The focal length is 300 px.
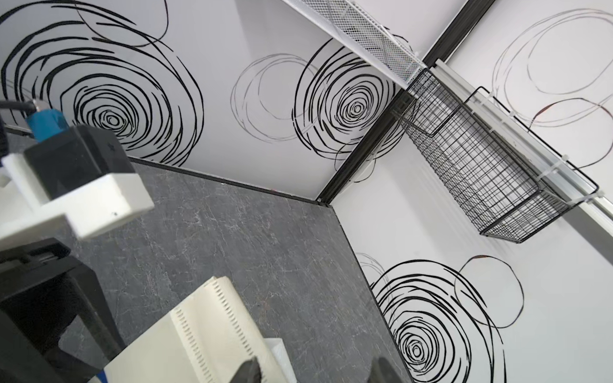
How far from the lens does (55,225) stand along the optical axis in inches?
5.84

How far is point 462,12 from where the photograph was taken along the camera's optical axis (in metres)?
0.631

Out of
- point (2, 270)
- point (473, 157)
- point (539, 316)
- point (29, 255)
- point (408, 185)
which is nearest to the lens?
point (2, 270)

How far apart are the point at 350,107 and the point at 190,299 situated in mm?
621

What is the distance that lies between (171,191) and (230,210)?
11.0 cm

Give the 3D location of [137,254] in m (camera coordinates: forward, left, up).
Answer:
(0.426, 0.239, -0.085)

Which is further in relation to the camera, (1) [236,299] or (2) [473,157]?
(2) [473,157]

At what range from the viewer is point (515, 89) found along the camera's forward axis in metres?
0.562

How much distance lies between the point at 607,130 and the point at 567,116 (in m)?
0.059

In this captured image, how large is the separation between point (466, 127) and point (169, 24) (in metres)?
0.553

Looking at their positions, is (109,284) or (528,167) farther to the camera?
(528,167)

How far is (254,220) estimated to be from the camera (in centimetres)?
61.2

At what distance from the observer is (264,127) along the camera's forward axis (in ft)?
2.184

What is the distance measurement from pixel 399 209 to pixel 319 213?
202mm

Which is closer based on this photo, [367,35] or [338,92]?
[367,35]

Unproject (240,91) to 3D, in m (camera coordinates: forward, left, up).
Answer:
(0.594, 0.129, 0.181)

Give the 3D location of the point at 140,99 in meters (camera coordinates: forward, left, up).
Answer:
(0.543, 0.295, 0.152)

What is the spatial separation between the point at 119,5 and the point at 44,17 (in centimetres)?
9.8

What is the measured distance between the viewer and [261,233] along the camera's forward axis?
59.8 centimetres

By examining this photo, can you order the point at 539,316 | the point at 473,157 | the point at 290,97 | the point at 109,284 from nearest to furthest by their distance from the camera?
the point at 109,284
the point at 539,316
the point at 473,157
the point at 290,97

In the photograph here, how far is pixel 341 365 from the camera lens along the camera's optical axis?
19.40 inches

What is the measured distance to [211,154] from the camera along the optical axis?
2.178 feet

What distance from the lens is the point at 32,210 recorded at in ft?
0.466
